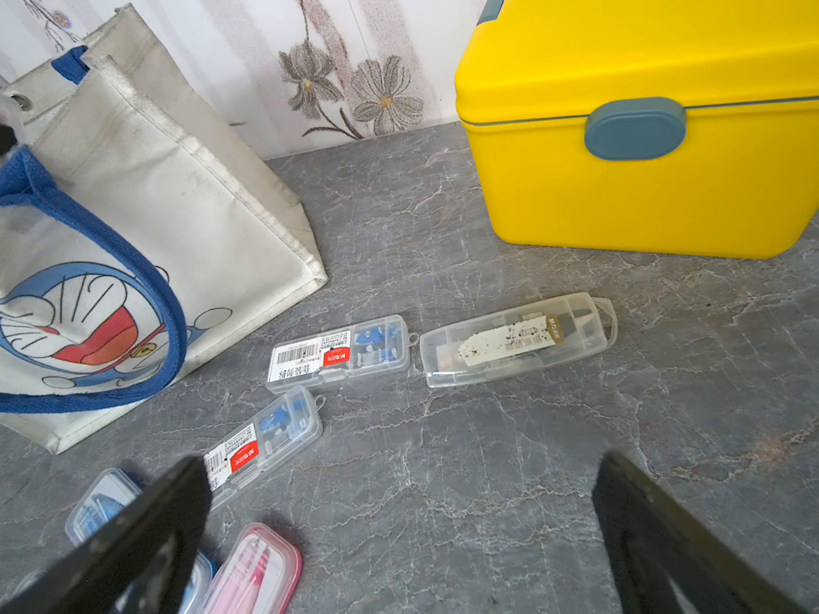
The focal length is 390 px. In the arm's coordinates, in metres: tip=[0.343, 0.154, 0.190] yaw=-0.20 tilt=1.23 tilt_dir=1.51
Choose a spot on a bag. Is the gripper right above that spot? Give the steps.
Bag: pixel (192, 193)
Going straight down, the gripper lands at: (510, 572)
Offset right in the image ~ -0.173 m
Offset up in the image ~ 0.206 m
Image right, in the arm's axes = (cos(yaw), sin(yaw)) = (cos(-0.20), sin(-0.20)) = (0.980, -0.199)
Image up, in the arm's axes = (-sin(yaw), cos(yaw)) = (0.199, 0.980)
Move = offset right * image right + offset up * image up = -0.173 * (0.980, -0.199) + 0.206 * (0.199, 0.980) = (-0.129, 0.236) m
New position = tip + move = (0.343, 0.154) + (-0.129, 0.236) = (0.214, 0.390) m
Length of the move = sqrt((-0.129)**2 + 0.236**2) = 0.269 m
Lined up (within 0.02 m)? 0.269 >= 0.02, so no
